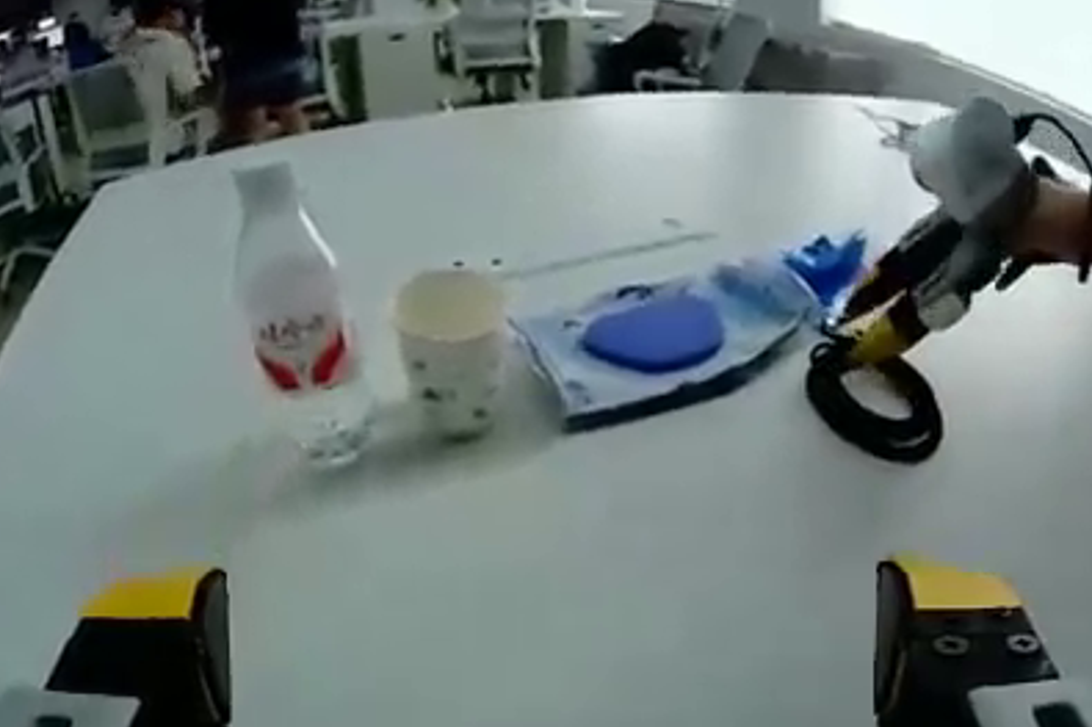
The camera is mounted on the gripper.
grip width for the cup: 5.4 centimetres
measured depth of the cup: 34.0 centimetres
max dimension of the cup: 9.9 centimetres
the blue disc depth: 41.0 centimetres
